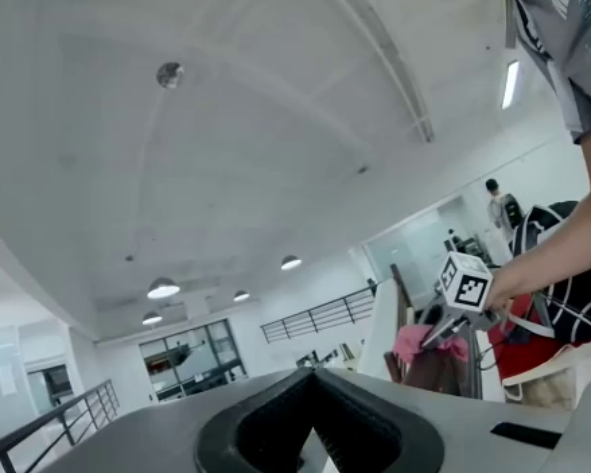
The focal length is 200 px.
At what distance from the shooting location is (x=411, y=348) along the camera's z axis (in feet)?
1.110

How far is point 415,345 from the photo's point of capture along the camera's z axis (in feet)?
1.101

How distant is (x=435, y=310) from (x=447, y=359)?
105 millimetres

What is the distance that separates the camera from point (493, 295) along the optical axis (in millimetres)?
256

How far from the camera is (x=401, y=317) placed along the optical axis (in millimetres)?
3675

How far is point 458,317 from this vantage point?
0.277 meters

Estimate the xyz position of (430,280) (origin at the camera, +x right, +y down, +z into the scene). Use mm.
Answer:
(3675, 1126, 4809)

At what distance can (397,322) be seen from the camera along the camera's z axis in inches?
135.87

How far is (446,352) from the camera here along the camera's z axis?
12.26 inches

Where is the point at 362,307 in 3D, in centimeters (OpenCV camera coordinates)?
(197.4, 206.7, 551.5)

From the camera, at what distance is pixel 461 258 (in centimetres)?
30.1

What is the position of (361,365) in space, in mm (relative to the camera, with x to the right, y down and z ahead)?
(965, 1886, 2524)

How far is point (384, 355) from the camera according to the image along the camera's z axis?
2749 mm
